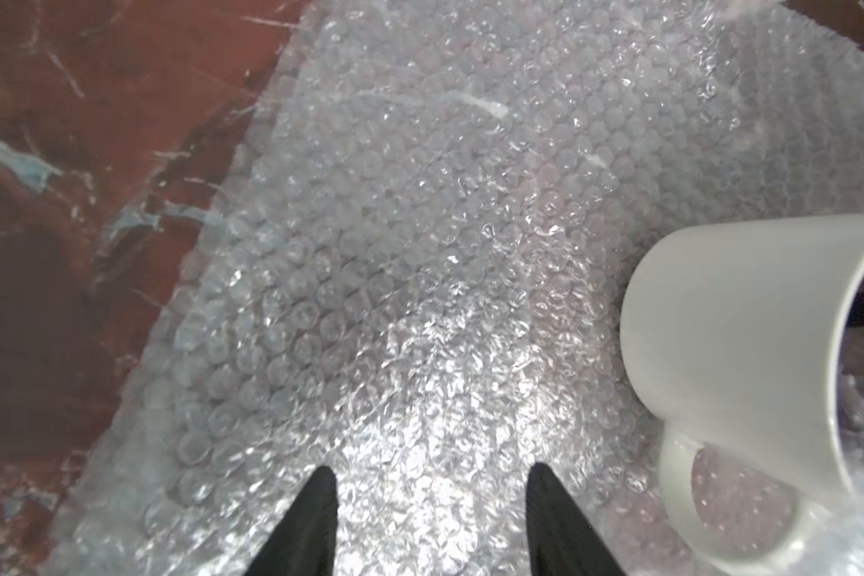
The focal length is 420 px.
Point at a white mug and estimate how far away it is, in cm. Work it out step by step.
Pixel: (740, 294)
Edge pixels: (620, 332), (835, 395)
Apparent size = √((835 − 620)² + (395 − 332)²) = 224 px
True size ≈ 7.5 cm
Distance = focal length × true size ÷ apparent size = 420 × 7.5 ÷ 224 = 14.1 cm
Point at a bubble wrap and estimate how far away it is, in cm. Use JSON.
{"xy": [527, 103], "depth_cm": 18.0}
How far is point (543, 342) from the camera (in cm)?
17.4
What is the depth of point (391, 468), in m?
0.154
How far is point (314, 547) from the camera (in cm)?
7.5
